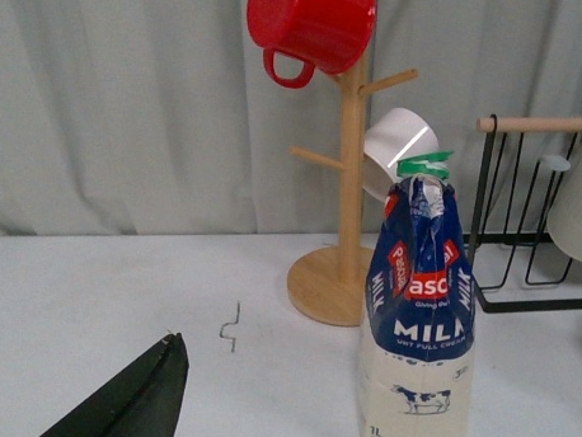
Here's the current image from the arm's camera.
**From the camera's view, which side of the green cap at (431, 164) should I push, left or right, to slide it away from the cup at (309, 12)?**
left

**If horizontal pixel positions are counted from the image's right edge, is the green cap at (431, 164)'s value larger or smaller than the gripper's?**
smaller

